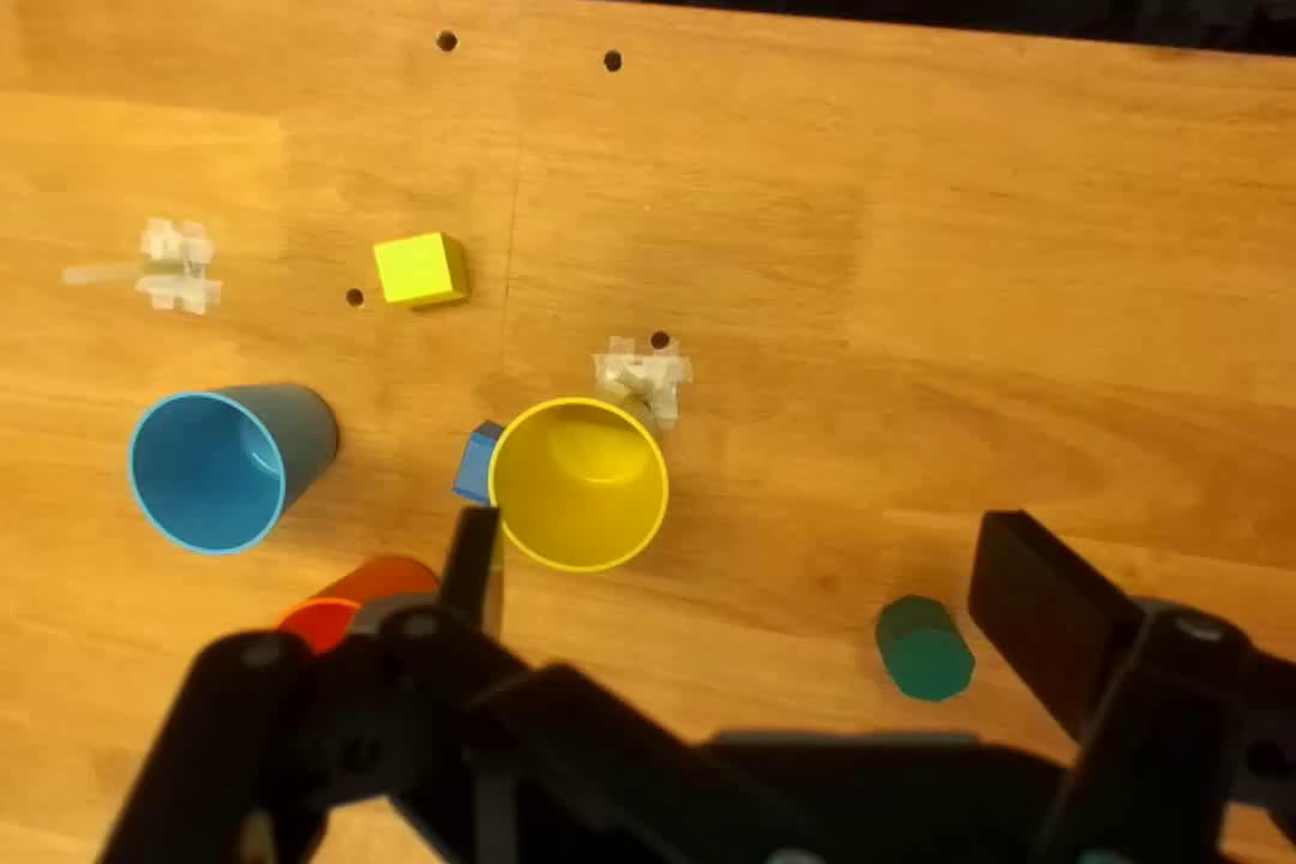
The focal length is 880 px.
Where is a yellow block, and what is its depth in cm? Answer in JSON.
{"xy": [418, 270], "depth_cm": 41.9}
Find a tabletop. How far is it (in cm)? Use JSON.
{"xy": [1060, 240], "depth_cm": 39.5}
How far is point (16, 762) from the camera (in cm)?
57.5
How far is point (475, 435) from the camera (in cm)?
43.6
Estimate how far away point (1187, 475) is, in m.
0.410
